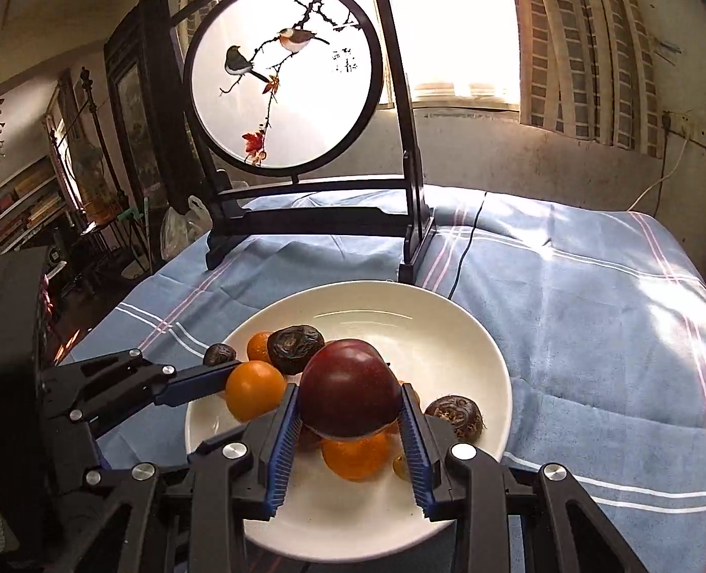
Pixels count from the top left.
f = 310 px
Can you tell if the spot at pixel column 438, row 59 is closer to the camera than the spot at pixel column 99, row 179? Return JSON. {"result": true}
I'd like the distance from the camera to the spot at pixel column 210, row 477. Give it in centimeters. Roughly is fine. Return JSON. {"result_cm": 6}
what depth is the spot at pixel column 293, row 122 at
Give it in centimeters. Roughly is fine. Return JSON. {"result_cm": 37}
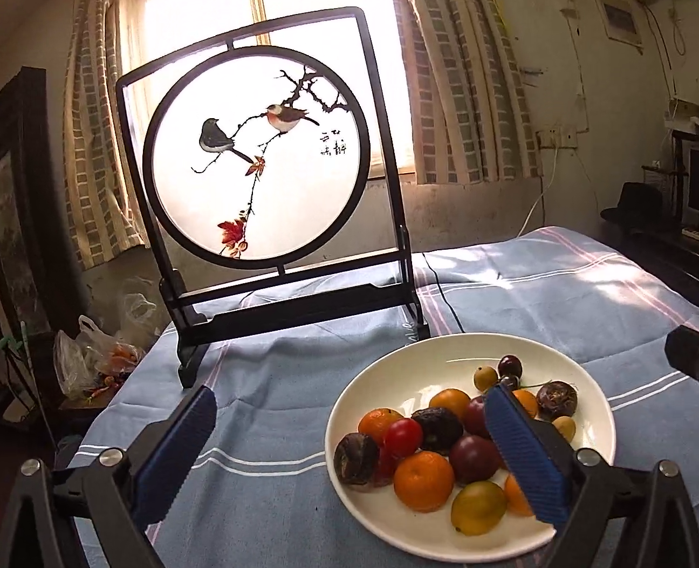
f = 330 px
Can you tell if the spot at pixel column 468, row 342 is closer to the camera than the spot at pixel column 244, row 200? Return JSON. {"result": true}
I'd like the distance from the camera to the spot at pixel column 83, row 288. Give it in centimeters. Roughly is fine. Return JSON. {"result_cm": 118}
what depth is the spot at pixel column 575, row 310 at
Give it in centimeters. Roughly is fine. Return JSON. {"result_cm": 40}
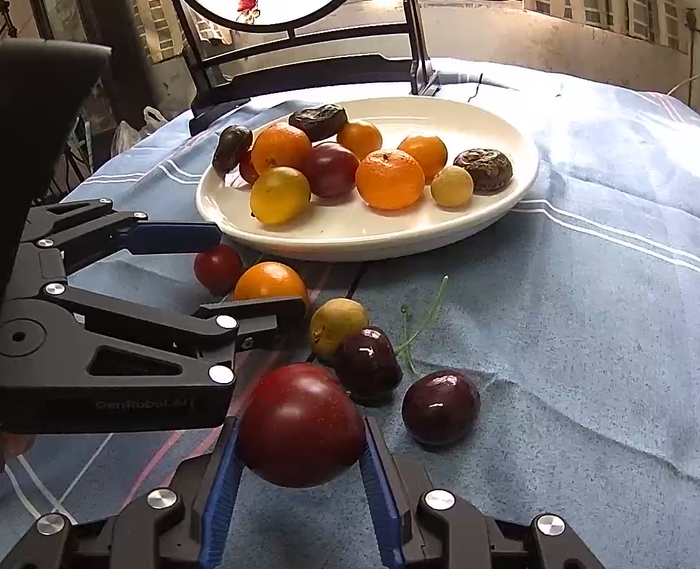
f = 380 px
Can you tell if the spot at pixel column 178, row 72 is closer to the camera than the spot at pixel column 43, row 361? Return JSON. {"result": false}
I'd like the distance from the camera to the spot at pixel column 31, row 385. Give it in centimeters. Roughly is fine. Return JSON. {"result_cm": 6}
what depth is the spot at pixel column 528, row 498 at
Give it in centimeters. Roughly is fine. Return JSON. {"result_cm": 11}
